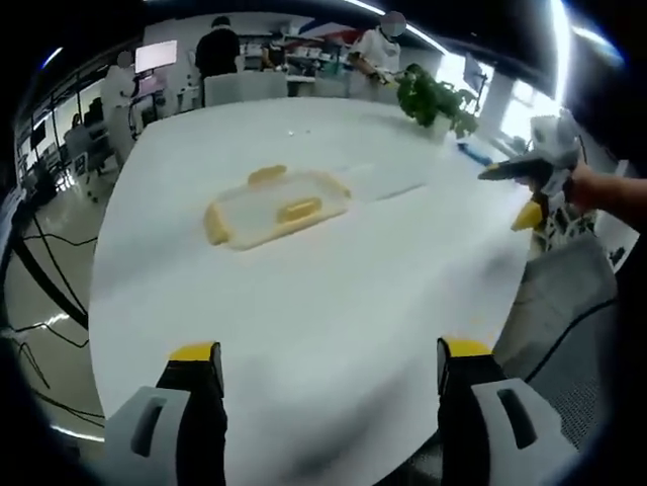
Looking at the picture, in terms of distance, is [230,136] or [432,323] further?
[230,136]

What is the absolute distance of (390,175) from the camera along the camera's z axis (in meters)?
0.404

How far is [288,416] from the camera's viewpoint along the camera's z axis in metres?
0.121

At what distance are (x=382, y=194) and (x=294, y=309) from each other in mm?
244

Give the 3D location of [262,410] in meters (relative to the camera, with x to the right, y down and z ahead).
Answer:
(-0.052, 0.129, 0.121)

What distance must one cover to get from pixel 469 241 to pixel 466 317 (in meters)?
0.152

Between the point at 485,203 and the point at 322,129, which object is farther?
the point at 322,129

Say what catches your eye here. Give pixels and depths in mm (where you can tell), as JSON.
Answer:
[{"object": "grey chair", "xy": [566, 294]}, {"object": "clear plastic container", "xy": [278, 206]}, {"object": "green plant", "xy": [435, 98], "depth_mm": 600}, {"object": "white table", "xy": [324, 304], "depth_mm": 197}]

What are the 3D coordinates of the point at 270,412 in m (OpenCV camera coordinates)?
(-0.046, 0.130, 0.121)

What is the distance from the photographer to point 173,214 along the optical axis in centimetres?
24.4

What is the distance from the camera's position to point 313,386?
0.468 ft

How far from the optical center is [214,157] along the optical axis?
366 millimetres

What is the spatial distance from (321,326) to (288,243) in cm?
10.4

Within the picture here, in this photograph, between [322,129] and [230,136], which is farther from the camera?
[322,129]

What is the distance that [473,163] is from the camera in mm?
663

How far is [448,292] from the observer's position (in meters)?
0.226

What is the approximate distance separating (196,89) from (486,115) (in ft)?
15.081

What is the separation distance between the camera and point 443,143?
29.68 inches
